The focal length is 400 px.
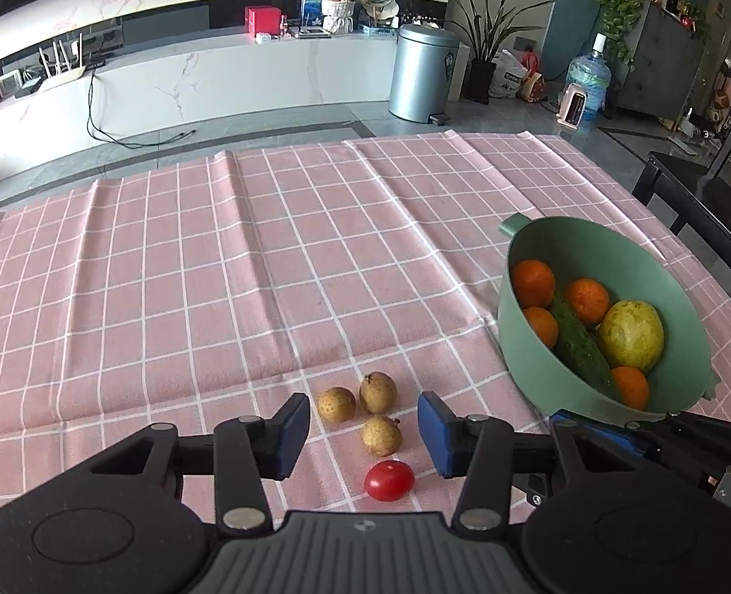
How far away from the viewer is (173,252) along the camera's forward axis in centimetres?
35.5

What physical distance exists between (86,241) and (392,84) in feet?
4.99

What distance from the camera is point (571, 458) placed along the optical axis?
2.96 inches

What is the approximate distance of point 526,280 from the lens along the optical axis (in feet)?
0.97

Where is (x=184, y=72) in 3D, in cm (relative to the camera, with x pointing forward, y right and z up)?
(124.5, -68.3, 85.5)

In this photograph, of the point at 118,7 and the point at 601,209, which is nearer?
the point at 601,209

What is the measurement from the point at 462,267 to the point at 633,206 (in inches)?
15.48

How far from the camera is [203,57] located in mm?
1238

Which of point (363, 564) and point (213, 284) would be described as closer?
point (363, 564)

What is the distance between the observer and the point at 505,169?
53.5 centimetres

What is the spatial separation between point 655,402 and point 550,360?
138mm

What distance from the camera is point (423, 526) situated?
0.06 metres

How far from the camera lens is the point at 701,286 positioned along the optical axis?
0.42m

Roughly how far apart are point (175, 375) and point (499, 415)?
238mm

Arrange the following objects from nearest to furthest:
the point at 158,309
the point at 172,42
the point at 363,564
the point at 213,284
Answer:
the point at 363,564, the point at 158,309, the point at 213,284, the point at 172,42

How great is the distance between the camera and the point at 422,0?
157.8 centimetres

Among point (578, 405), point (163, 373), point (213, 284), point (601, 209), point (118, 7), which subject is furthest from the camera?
point (118, 7)

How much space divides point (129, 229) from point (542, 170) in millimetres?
564

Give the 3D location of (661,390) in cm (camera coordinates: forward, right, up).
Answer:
(26.6, 24.9, -7.7)

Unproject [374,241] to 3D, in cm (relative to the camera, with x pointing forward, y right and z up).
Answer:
(39.2, 0.9, 5.4)

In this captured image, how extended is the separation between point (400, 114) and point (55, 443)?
1.66 m

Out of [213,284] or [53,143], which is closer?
[213,284]

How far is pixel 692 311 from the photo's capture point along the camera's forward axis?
26.6cm
